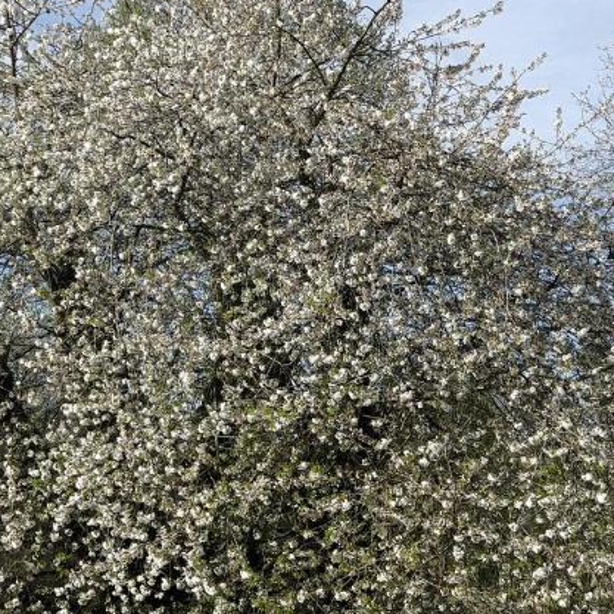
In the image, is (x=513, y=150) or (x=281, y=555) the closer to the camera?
(x=281, y=555)

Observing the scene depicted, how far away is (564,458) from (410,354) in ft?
5.76

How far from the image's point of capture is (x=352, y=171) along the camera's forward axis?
1333cm

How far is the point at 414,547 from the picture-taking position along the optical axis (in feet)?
37.8

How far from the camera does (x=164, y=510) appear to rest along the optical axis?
12.4 m

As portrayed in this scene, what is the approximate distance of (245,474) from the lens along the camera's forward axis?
12.3m

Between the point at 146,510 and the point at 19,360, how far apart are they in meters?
2.39

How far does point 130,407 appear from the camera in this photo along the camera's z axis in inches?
502

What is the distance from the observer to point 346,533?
40.3ft

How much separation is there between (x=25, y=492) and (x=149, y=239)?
306cm

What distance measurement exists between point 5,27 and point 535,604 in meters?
8.99

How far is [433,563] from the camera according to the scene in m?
11.8

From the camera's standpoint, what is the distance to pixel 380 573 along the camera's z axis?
455 inches

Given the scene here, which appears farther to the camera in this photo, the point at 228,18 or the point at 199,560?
the point at 228,18

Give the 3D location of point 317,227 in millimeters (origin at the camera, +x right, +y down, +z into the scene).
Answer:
(103, -823, 13161)

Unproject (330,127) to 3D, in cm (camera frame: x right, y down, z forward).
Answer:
(25, -193, 1367)

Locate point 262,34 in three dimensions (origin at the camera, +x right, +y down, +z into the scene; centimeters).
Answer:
(-53, -328, 1521)

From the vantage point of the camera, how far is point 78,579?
496 inches

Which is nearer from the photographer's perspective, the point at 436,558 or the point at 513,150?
the point at 436,558

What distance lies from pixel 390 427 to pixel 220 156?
3.53m

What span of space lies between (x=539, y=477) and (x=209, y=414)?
3.16 metres
